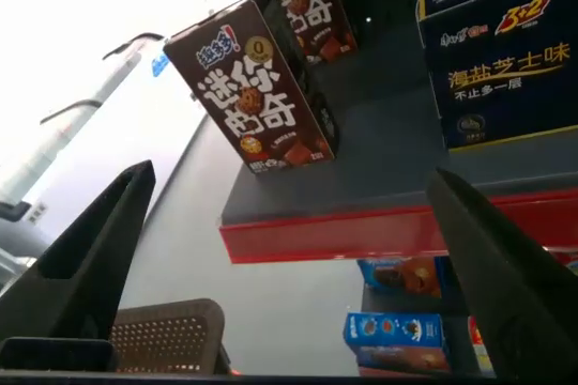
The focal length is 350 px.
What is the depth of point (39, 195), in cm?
162.9
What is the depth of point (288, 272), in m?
1.331
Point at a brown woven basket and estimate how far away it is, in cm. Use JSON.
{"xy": [161, 337], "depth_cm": 38.8}
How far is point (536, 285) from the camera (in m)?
0.078
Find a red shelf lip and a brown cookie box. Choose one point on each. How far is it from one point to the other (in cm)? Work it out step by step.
Red shelf lip: pixel (348, 230), depth ≈ 27.4 cm
Brown cookie box: pixel (252, 91), depth ≈ 27.7 cm
Offset in the image plane ≈ 13.3 cm
Depth offset = 27.7 - 27.4 = 0.3 cm
Distance = √(offset in the image plane² + depth offset²) = √(13.3² + 0.3²) = 13.3 cm
